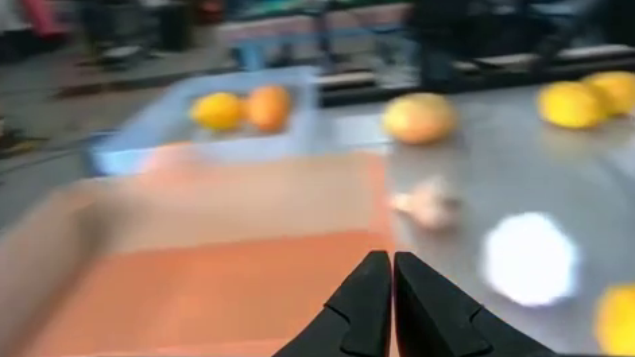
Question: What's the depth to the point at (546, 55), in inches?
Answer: Roughly 23.4 in from the viewpoint.

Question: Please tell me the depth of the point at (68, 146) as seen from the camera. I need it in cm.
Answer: Looks like 329.3 cm.

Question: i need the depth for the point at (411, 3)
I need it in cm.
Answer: Close to 60.5 cm.

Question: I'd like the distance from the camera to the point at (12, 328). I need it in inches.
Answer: About 11.6 in.

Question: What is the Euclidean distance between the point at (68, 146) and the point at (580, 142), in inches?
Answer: 138.9 in or so.

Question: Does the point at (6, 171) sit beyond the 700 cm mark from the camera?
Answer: No

